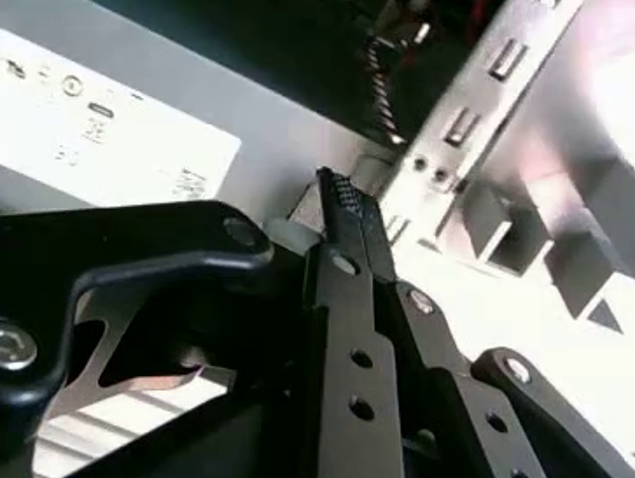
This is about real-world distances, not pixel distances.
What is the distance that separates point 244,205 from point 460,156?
70mm

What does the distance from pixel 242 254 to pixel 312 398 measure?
34 millimetres

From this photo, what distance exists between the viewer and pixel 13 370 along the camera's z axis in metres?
0.071

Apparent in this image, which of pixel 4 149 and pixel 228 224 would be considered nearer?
pixel 228 224

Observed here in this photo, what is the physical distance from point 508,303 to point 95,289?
0.376 m

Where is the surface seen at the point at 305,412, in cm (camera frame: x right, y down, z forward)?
(-0.1, 2.0, 8.1)

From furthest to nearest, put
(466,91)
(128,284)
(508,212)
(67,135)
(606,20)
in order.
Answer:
(508,212) > (606,20) > (67,135) > (466,91) > (128,284)

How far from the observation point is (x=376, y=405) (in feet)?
0.287

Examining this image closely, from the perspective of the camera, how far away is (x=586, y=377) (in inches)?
18.22

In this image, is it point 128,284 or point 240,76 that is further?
point 240,76

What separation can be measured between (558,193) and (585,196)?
0.015m

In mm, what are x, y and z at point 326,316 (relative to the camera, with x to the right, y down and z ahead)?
(1, 11, 103)

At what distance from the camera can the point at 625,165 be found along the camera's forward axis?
375 mm

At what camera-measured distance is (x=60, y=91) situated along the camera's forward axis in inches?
8.16

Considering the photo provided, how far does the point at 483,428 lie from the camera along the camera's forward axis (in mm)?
93

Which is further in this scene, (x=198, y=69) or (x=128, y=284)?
(x=198, y=69)

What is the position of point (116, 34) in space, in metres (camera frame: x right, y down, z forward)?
(-0.058, -0.059, 0.199)

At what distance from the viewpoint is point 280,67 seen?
0.233 m

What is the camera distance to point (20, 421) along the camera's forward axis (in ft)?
0.234

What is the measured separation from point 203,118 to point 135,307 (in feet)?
0.399

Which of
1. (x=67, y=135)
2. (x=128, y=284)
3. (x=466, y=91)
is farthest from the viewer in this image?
(x=67, y=135)

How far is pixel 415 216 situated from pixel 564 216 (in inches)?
8.41

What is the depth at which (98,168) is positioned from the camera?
22.0cm
